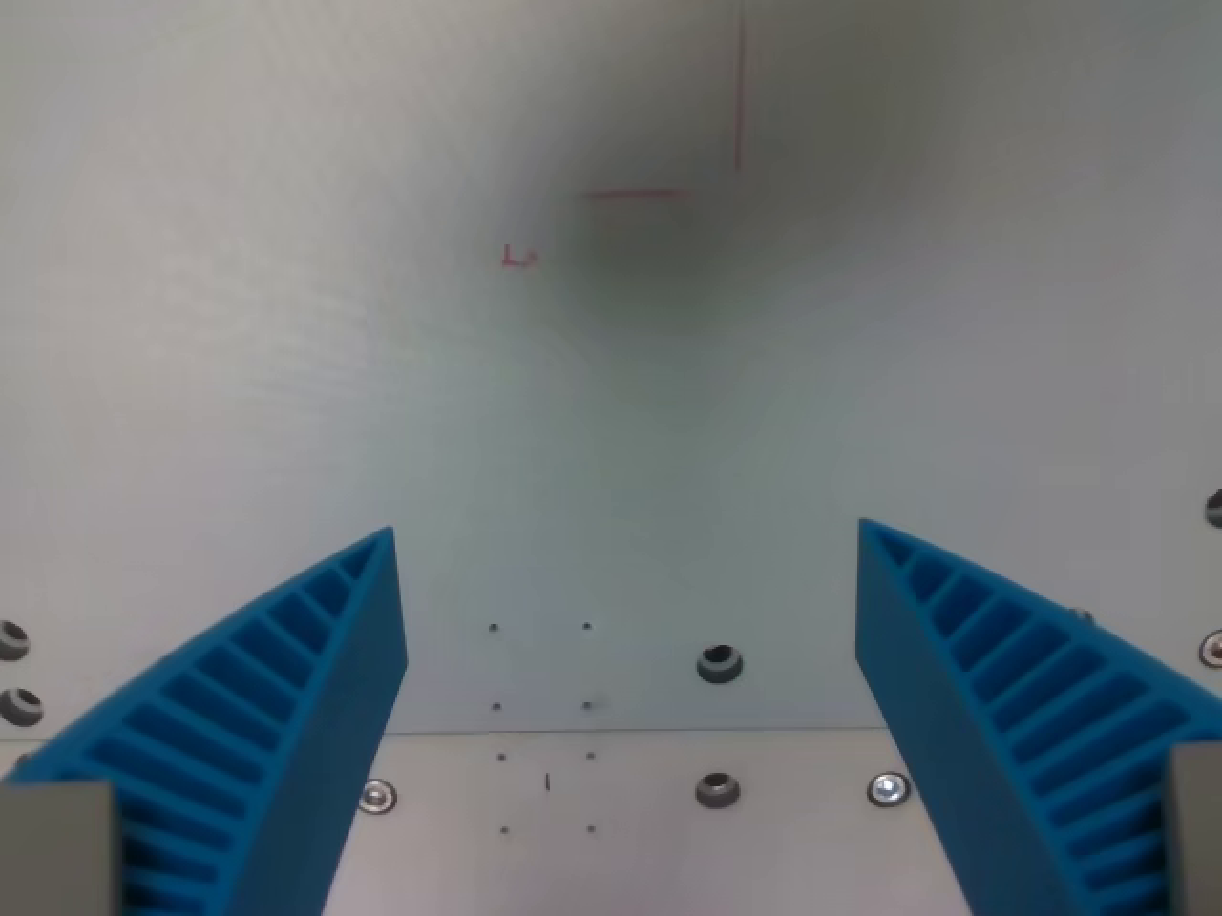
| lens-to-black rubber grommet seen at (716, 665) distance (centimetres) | 46.4 |
